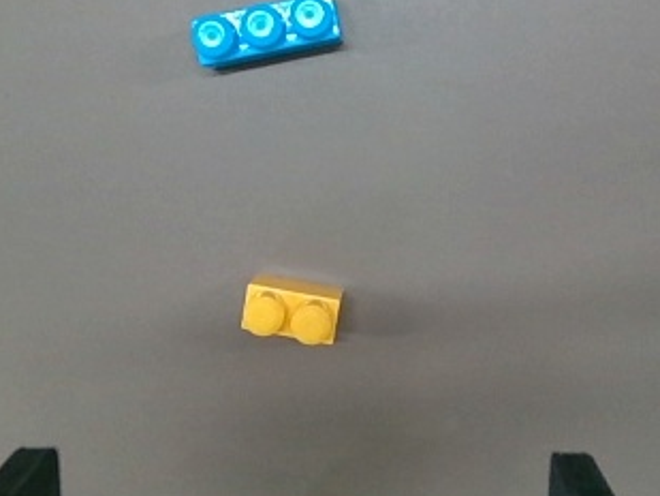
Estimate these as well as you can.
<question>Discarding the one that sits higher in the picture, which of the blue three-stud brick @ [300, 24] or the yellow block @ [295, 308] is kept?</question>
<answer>The yellow block</answer>
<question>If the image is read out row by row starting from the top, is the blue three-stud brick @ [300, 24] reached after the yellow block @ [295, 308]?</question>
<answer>No</answer>
